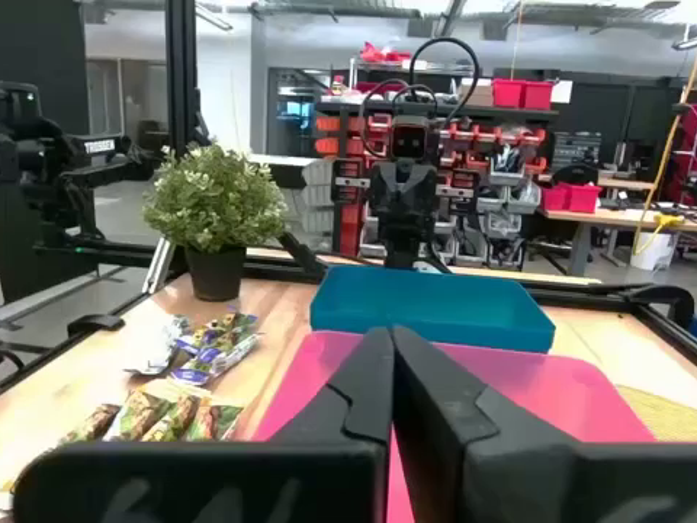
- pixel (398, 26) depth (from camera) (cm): 464
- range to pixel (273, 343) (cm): 56
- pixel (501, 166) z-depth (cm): 221
